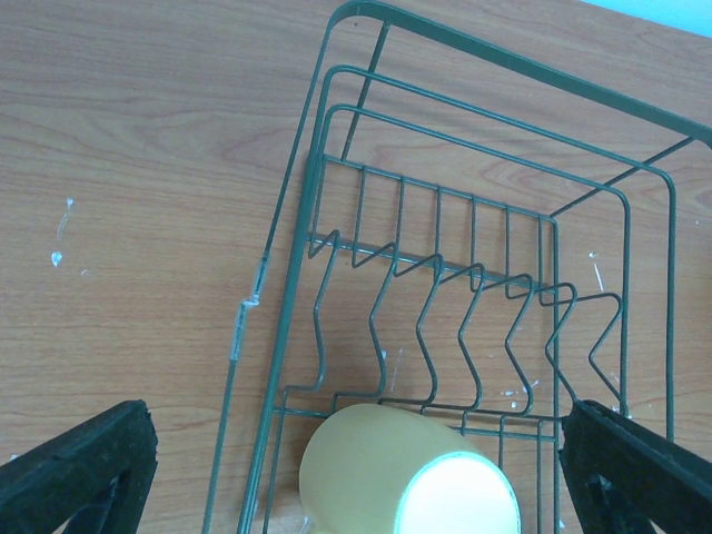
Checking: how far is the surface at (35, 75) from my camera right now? 10.3 in
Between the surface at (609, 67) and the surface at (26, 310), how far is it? 20.1 in
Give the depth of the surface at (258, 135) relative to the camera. 11.7 in
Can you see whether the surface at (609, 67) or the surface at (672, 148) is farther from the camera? The surface at (609, 67)
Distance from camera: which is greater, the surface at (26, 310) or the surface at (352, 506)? The surface at (26, 310)
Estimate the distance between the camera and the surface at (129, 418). 3.2 in
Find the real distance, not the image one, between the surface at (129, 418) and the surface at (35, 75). 10.9 in
